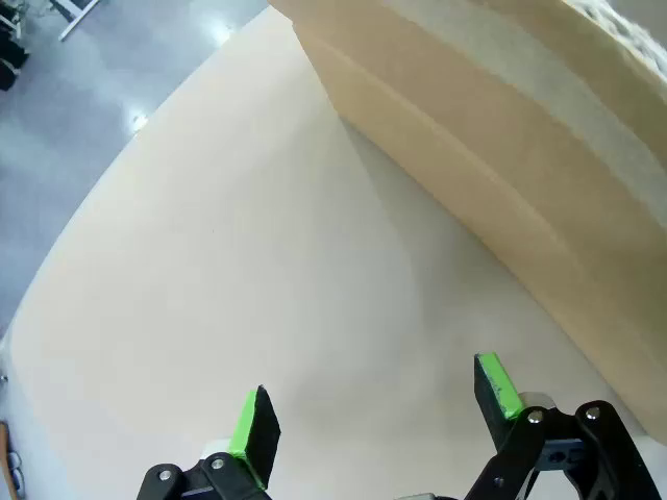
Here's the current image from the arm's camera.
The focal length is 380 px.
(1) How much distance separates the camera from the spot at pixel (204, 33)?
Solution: 147.4 centimeters.
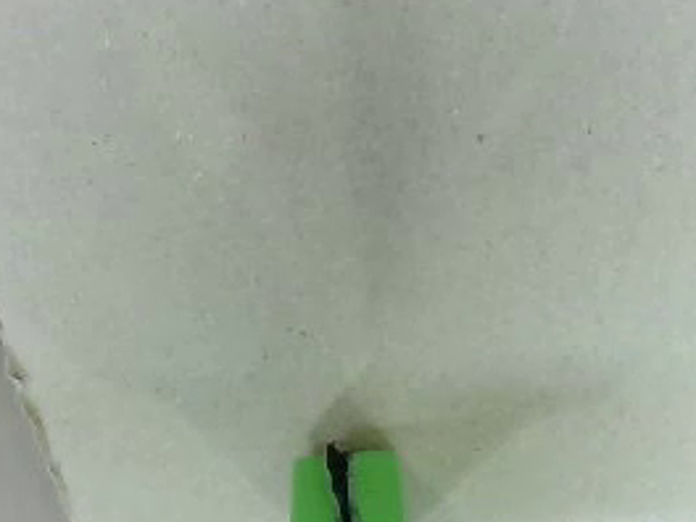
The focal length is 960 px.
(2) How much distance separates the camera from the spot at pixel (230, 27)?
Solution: 12.3 centimeters.
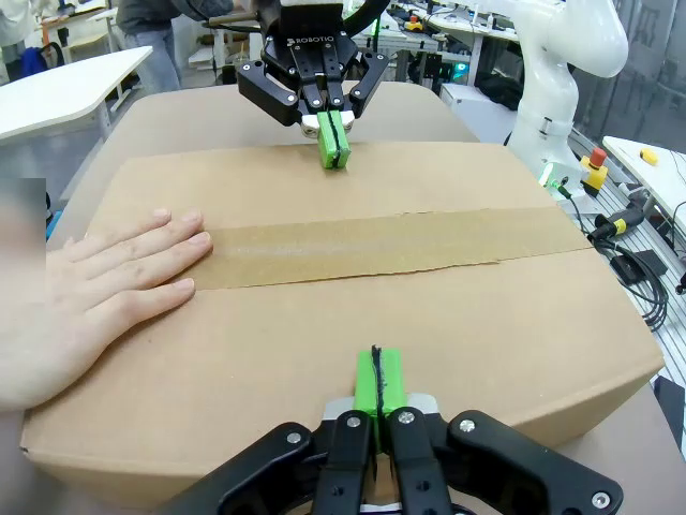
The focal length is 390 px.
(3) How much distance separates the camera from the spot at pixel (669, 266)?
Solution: 60.9 centimeters.
